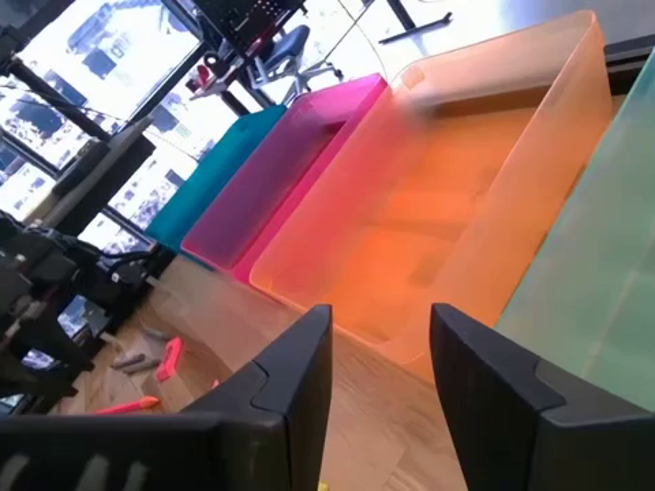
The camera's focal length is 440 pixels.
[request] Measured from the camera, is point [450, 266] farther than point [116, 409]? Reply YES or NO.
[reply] NO
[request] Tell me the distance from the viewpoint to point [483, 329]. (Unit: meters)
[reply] Approximately 0.087 m.
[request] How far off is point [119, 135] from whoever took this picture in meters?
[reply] Depth: 1.229 m.
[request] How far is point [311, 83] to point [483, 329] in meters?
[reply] That's roughly 4.029 m.
